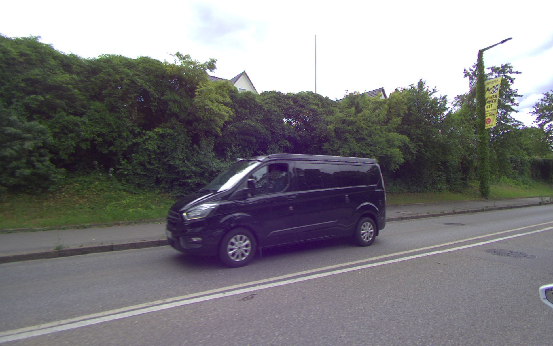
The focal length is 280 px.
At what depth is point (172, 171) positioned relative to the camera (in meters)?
11.5

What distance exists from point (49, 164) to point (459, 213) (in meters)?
16.1

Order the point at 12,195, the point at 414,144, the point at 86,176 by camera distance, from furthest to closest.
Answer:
1. the point at 414,144
2. the point at 86,176
3. the point at 12,195

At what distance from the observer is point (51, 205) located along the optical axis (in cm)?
888

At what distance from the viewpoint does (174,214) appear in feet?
31.2

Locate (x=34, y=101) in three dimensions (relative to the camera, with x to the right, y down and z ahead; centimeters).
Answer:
(-797, -230, 927)

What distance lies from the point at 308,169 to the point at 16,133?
349 inches

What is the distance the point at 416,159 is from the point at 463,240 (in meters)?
12.9

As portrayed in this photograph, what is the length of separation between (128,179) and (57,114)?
9.65 ft

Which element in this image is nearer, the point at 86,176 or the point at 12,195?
the point at 12,195

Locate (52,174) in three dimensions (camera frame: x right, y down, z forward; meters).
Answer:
(-7.22, -0.01, 9.06)

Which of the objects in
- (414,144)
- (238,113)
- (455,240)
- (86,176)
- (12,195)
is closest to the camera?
(455,240)

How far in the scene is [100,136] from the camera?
10.5 m

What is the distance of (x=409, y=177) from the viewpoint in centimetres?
2004

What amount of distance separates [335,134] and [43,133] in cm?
1194

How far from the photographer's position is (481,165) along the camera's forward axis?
2110cm

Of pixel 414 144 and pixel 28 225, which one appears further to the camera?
pixel 414 144

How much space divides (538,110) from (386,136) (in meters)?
37.0

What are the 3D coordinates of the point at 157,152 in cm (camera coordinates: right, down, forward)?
(-476, -84, 1117)

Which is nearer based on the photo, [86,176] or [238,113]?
[86,176]

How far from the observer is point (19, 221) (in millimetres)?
7446

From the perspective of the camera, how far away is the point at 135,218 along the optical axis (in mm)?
8734

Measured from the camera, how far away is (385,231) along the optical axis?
7172 millimetres
